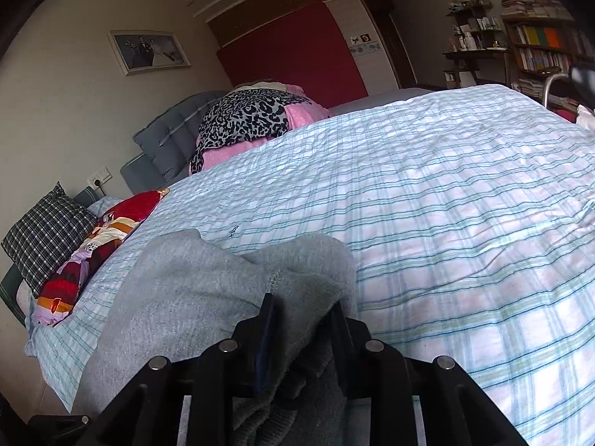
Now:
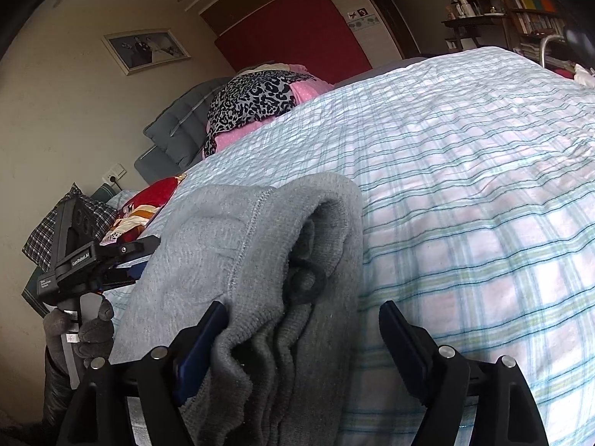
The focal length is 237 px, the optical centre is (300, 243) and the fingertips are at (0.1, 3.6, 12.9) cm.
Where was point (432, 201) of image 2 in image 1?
[433, 277]
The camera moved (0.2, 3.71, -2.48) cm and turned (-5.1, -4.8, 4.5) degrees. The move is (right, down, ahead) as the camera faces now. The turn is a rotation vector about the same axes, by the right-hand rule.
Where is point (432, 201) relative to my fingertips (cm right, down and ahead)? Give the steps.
In image 1: (433, 277)
Lens distortion: too large to triangulate
Depth by eye ≈ 16.8 cm
Right of the camera ≈ 10.6 cm
Down from the camera ≈ -3.3 cm
Offset = (right, down, depth) - fingertips = (10.6, -3.3, 16.8) - (0.1, 3.6, 12.9) = (10.5, -6.9, 3.9) cm
If I closed now, would that point be between the fingertips? no
